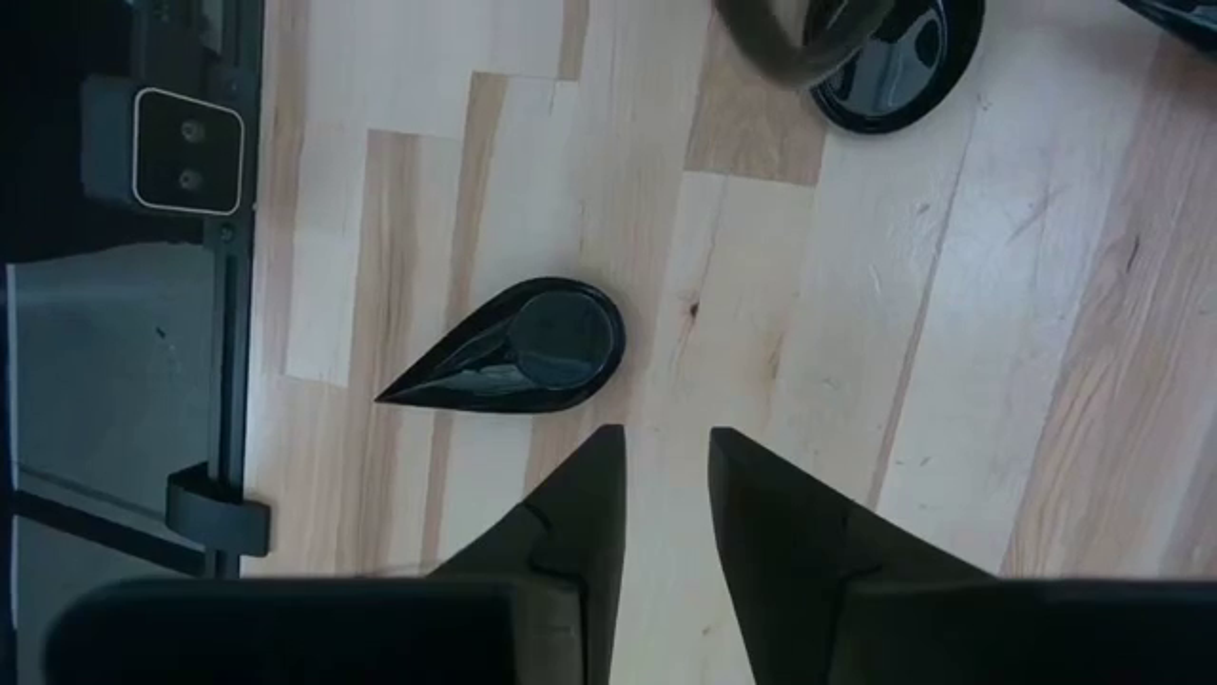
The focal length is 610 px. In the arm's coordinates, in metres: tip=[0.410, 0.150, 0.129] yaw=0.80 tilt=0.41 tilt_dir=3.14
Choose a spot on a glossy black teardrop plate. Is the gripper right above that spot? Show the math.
Glossy black teardrop plate: pixel (518, 352)
Where the gripper would land: (735, 375)
Offset right in the picture ~ -0.081 m
Offset up in the picture ~ 0.008 m
Picture right, in the arm's axes = (cos(yaw), sin(yaw)) = (cos(0.80), sin(0.80)) = (0.697, 0.717)
Picture up, in the arm's axes = (-sin(yaw), cos(yaw)) = (-0.717, 0.697)
Move = offset right * picture right + offset up * picture up = -0.081 * (0.697, 0.717) + 0.008 * (-0.717, 0.697) = (-0.062, -0.053) m
Target = tip + move = (0.410, 0.150) + (-0.062, -0.053) = (0.348, 0.097) m
Length of the move = sqrt((-0.062)**2 + (-0.053)**2) = 0.082 m
Lined up (within 0.02 m)? 0.082 >= 0.02, so no
